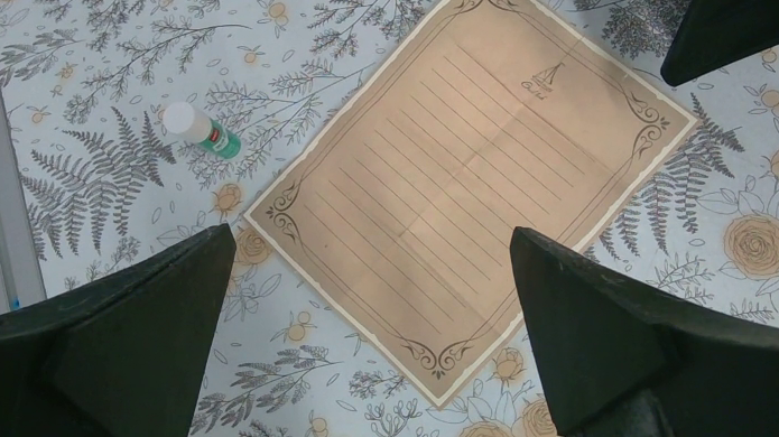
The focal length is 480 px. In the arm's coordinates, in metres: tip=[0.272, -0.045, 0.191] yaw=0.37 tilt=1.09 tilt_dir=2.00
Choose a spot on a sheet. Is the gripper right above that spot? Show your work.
Sheet: at (502, 132)
Where the gripper would land: (401, 262)
Offset right in the image ≈ 0.070 m
Offset up in the image ≈ 0.087 m
Image right, in the arm's axes = (cos(yaw), sin(yaw)) = (cos(0.37), sin(0.37)) = (0.932, 0.362)
Image up, in the arm's axes = (-sin(yaw), cos(yaw)) = (-0.362, 0.932)
Move = offset right × image right + offset up × image up = 0.070 × (0.932, 0.362) + 0.087 × (-0.362, 0.932) = (0.034, 0.106) m
Goal = tip + move = (0.272, -0.045) + (0.034, 0.106) = (0.306, 0.061) m
Length of the move = √(0.034² + 0.106²) = 0.111 m
Lined up (within 0.02 m)? 0.111 ≥ 0.02, so no
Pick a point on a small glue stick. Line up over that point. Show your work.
Small glue stick: at (188, 122)
Where the gripper would land: (401, 262)
Offset right in the image ≈ -0.114 m
Offset up in the image ≈ 0.074 m
Image right, in the arm's axes = (cos(yaw), sin(yaw)) = (cos(0.37), sin(0.37)) = (0.932, 0.362)
Image up, in the arm's axes = (-sin(yaw), cos(yaw)) = (-0.362, 0.932)
Move = offset right × image right + offset up × image up = -0.114 × (0.932, 0.362) + 0.074 × (-0.362, 0.932) = (-0.133, 0.028) m
Goal = tip + move = (0.272, -0.045) + (-0.133, 0.028) = (0.139, -0.017) m
Length of the move = √((-0.133)² + 0.028²) = 0.136 m
Lined up to begin with (within 0.02 m)? 0.136 ≥ 0.02, so no
